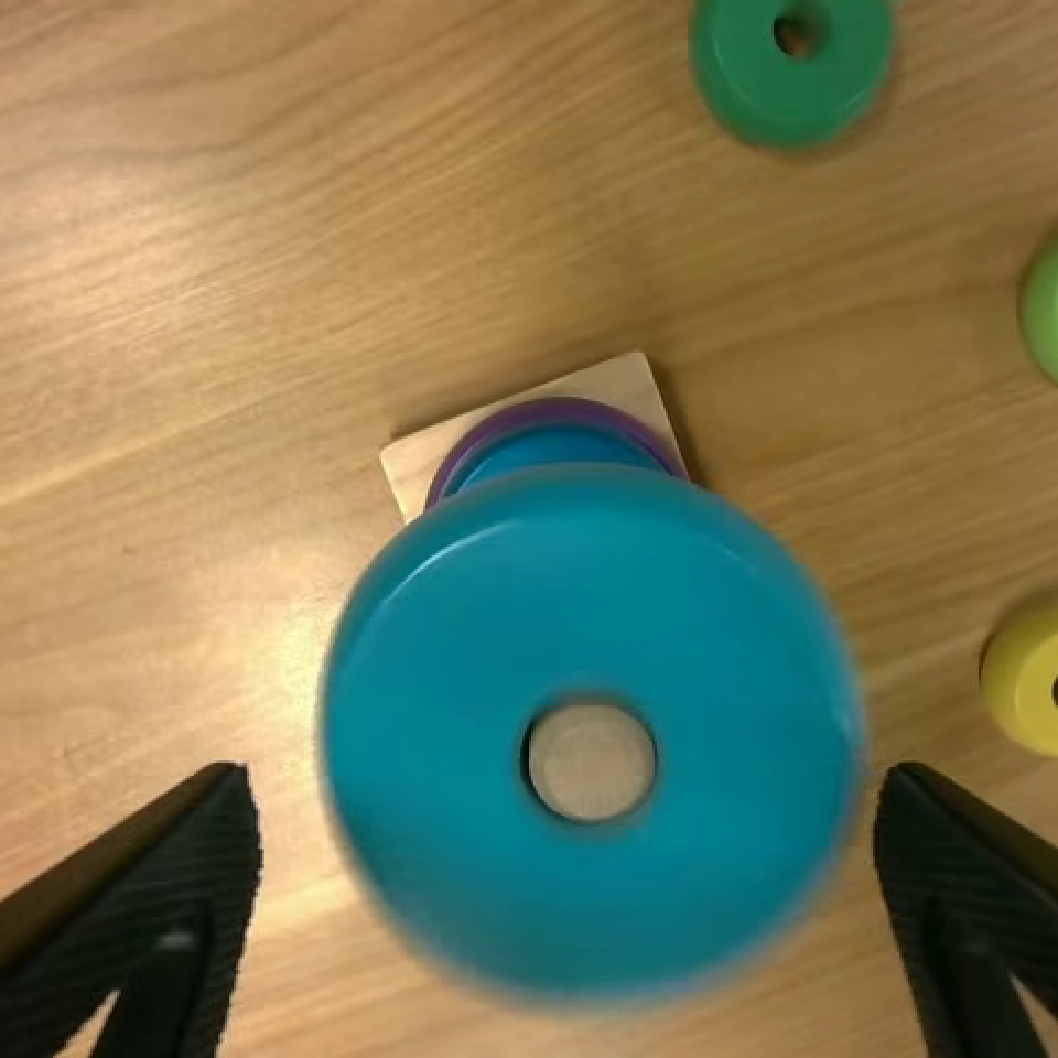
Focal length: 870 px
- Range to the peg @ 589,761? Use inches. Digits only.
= 3.9
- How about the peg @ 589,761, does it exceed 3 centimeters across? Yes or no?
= no
